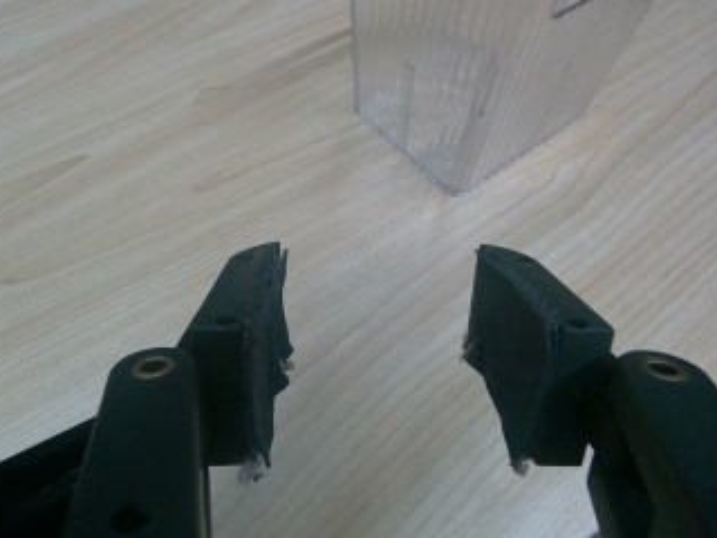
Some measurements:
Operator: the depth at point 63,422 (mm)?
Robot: About 171 mm from the camera.
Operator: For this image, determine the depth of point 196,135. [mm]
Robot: Roughly 247 mm from the viewpoint.
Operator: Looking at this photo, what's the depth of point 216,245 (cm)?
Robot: I'd say 21.3 cm.
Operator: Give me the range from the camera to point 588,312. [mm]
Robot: Point 588,312 sits about 81 mm away.
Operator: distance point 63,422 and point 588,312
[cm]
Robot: About 17.8 cm.
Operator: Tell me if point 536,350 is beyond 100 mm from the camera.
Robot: no
